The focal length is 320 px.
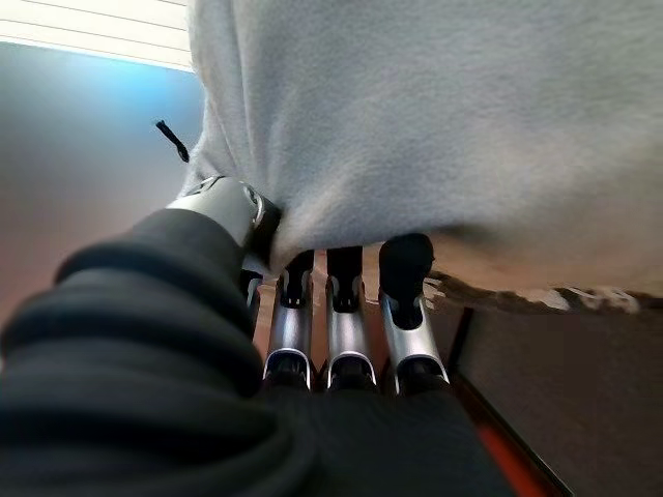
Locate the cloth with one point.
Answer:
(465, 125)

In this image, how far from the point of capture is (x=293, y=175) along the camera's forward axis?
11.5cm

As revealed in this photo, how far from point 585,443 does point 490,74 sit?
0.949 meters

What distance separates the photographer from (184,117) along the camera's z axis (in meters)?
0.691

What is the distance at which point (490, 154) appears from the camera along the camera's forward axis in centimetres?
9.3

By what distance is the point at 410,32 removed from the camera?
95 mm

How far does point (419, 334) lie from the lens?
0.108 metres

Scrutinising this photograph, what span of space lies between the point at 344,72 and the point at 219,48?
0.051 m

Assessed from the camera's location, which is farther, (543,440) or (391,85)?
(543,440)

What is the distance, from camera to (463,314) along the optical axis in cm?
101.1

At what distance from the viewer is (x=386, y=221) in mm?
100

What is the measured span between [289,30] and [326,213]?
0.059 meters

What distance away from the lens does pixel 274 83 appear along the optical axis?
0.112 m

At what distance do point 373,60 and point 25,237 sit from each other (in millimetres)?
856

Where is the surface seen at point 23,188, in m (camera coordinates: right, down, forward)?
(-0.572, -0.082, 0.669)

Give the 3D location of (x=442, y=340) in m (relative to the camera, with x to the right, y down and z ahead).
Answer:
(0.420, 0.345, 1.022)

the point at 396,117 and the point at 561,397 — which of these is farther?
the point at 561,397
